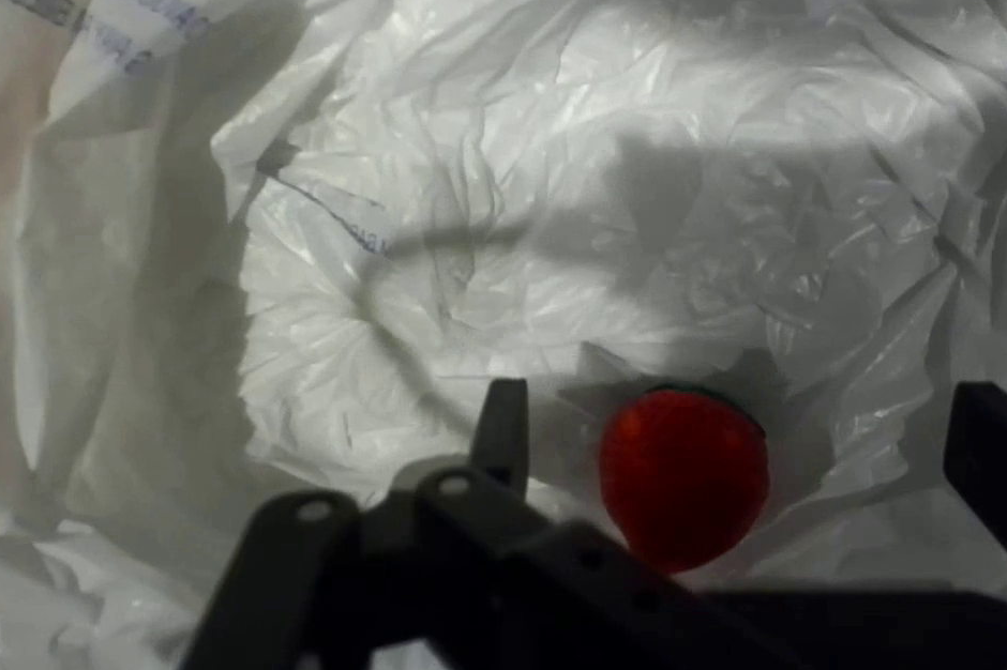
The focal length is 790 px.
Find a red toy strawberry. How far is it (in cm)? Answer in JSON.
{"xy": [685, 482], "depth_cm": 19.9}
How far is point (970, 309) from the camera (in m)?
0.213
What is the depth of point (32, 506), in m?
0.156
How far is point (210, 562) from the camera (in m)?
0.185
